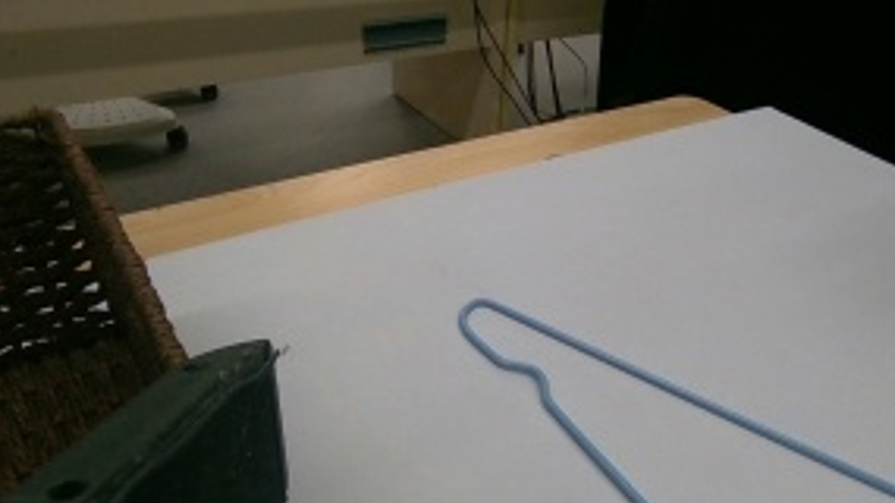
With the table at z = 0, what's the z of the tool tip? 16.9 cm
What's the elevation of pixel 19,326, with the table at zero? 2.3 cm
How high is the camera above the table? 24.6 cm
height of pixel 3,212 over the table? 8.1 cm
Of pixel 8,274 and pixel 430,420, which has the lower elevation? Pixel 430,420
